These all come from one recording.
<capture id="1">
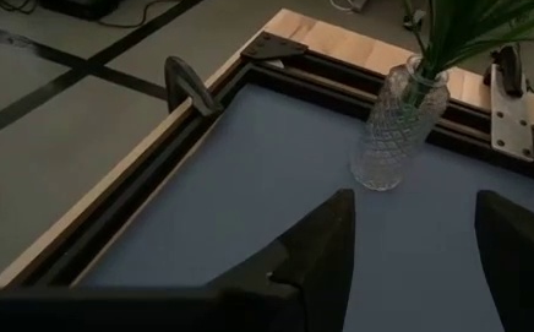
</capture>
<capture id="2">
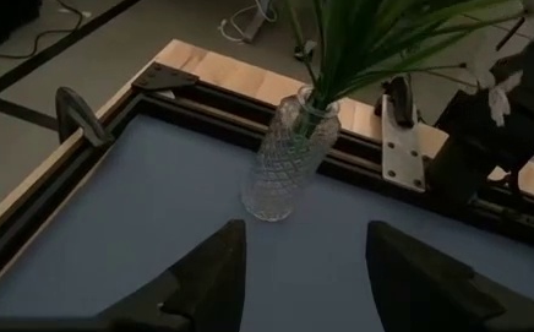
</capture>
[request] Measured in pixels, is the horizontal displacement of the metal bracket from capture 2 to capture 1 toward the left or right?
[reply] right
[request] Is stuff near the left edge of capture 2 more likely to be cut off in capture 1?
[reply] no
